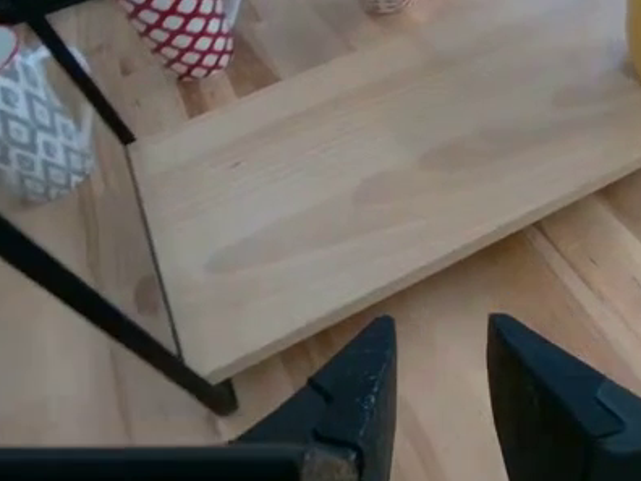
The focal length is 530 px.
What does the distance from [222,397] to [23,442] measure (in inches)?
4.89

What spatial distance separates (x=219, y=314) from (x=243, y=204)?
7.5 cm

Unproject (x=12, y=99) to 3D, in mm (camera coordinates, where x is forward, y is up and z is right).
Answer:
(373, 92, -199)

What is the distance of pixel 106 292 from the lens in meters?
0.370

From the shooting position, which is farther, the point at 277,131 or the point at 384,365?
the point at 277,131

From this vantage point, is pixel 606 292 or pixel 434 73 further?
pixel 434 73

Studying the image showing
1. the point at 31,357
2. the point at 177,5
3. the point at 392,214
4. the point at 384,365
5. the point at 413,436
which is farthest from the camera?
the point at 177,5

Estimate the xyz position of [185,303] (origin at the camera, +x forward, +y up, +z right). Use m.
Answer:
(0.293, -0.034, -0.071)

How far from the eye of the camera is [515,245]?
316 mm

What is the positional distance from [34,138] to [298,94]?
187 mm

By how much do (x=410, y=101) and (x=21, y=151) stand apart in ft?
0.894

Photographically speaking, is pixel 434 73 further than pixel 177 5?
No

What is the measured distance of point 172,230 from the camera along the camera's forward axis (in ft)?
1.075

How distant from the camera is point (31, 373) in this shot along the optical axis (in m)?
0.345

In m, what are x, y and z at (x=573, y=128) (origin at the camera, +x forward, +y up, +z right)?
(0.302, 0.068, 0.154)

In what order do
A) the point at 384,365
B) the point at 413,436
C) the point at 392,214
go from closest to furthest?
the point at 384,365, the point at 413,436, the point at 392,214

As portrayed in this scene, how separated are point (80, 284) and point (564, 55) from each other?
1.061 feet

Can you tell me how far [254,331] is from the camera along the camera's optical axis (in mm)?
272

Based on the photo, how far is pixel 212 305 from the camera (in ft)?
0.943

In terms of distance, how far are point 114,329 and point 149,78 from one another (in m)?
0.361

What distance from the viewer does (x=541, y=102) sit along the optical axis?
32.2 cm

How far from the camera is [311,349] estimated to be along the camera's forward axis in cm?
31.0

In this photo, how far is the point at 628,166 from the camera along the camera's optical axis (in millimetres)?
280
